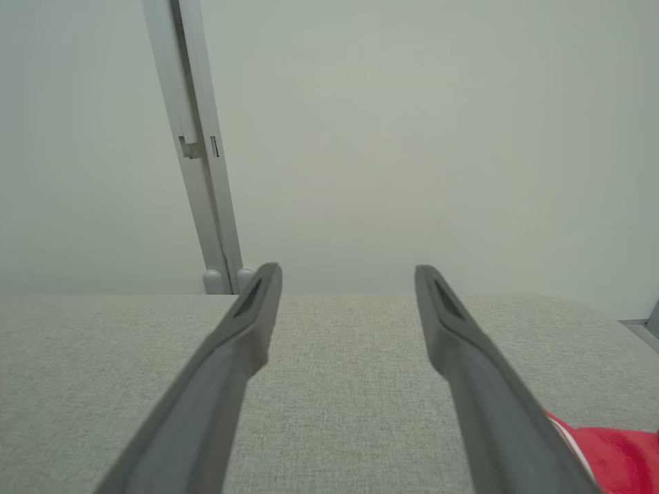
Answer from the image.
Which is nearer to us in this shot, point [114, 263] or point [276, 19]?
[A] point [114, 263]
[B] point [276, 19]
B
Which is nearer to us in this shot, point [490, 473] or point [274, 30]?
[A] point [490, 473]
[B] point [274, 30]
A
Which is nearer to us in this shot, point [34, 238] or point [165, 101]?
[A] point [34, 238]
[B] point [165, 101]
B
